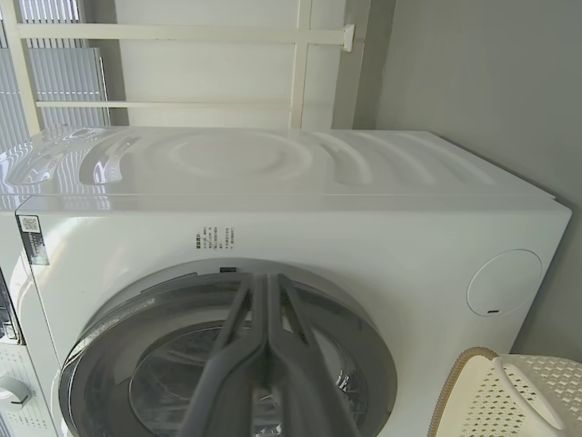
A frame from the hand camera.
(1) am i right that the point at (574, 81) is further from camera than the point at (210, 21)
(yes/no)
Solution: No.
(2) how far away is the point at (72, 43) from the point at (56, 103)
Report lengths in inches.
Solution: The distance is about 6.6 in.
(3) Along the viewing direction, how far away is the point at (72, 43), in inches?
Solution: Its depth is about 38.5 in.
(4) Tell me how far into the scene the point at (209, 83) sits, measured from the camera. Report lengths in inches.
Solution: That's 42.9 in.
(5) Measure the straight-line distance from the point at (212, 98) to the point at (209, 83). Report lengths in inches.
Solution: Looks like 1.7 in.
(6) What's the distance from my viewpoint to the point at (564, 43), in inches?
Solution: That's 20.6 in.
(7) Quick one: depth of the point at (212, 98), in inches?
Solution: 43.7 in from the camera.
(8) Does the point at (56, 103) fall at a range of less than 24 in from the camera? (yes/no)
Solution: No.
